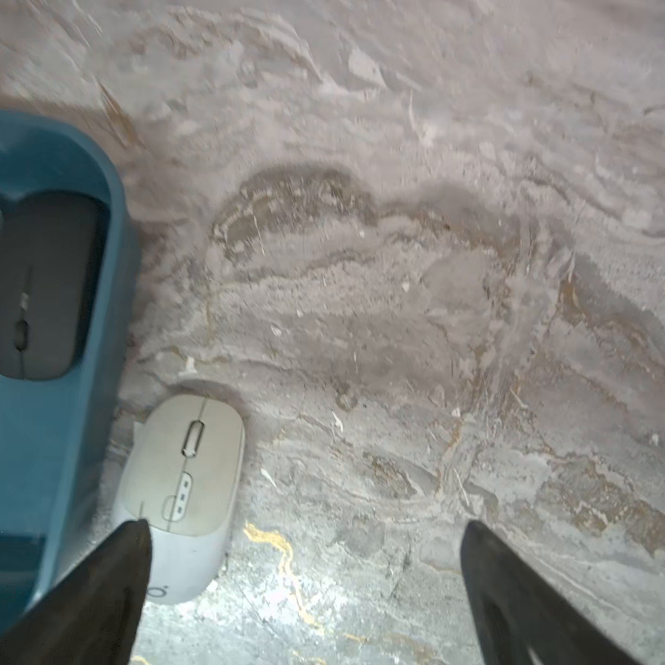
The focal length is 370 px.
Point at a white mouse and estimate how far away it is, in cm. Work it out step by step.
Pixel: (184, 463)
Opposite edges: (118, 487), (233, 510)
Apparent size = sqrt((233 - 118)^2 + (510 - 487)^2) = 117 px
Actual size: about 6.1 cm
Distance from the camera = focal length * actual size / apparent size = 370 * 6.1 / 117 = 19.3 cm
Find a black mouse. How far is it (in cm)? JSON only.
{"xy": [40, 280], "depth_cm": 21.8}
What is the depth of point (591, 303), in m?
0.28
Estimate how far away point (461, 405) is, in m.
0.26
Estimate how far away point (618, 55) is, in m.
0.32
